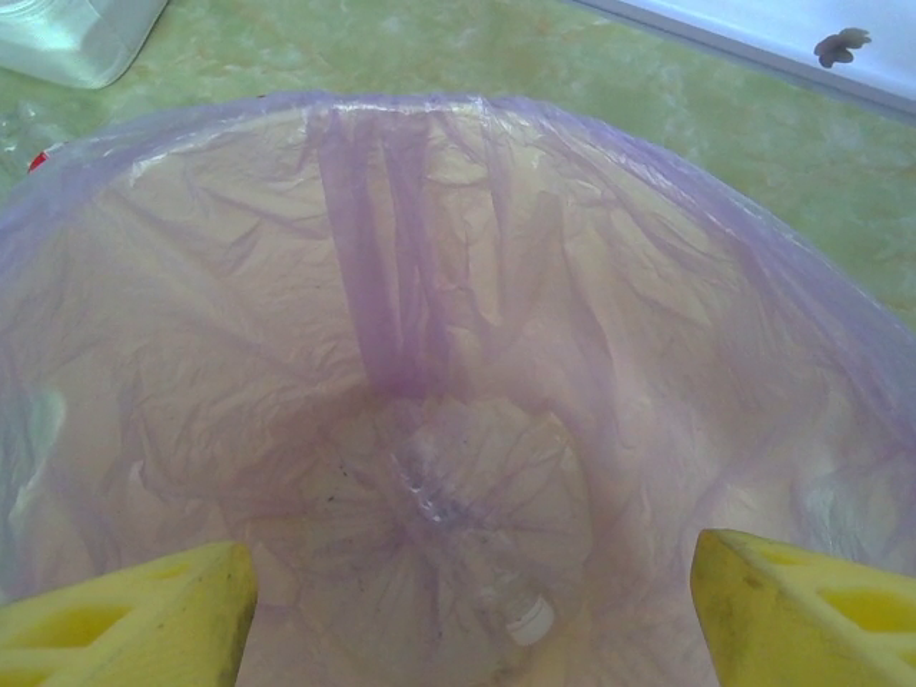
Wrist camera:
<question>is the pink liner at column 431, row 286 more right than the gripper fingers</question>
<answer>Nope.</answer>
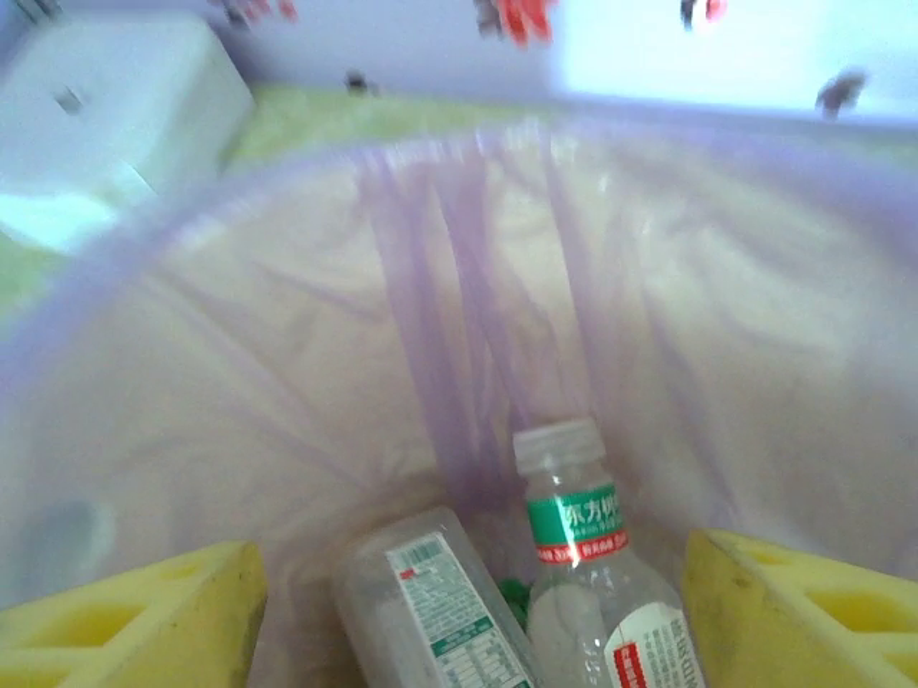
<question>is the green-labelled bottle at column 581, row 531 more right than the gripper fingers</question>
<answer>Yep.</answer>
